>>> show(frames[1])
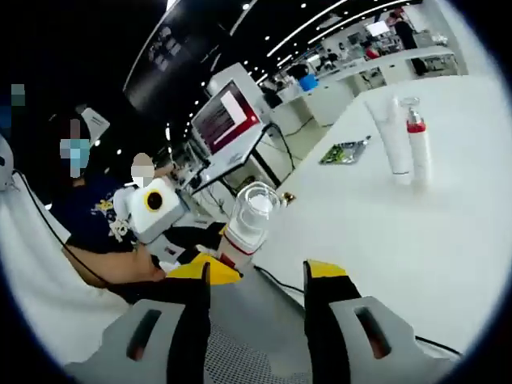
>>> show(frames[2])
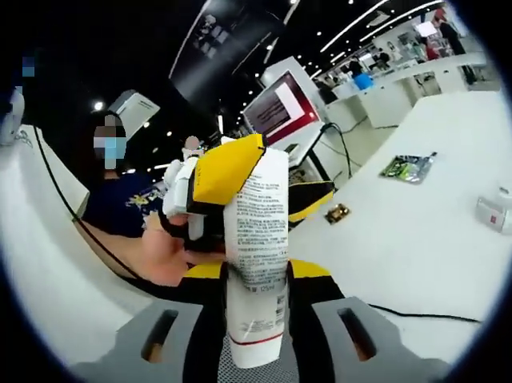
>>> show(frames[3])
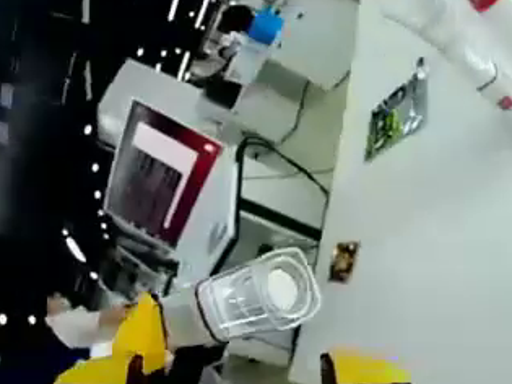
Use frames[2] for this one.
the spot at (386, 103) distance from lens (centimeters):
182
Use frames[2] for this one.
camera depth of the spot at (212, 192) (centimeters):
9
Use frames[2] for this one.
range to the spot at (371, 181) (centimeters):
41
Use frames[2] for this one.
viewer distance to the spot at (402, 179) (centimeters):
32
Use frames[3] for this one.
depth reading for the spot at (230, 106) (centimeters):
392
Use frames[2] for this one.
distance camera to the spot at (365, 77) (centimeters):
195
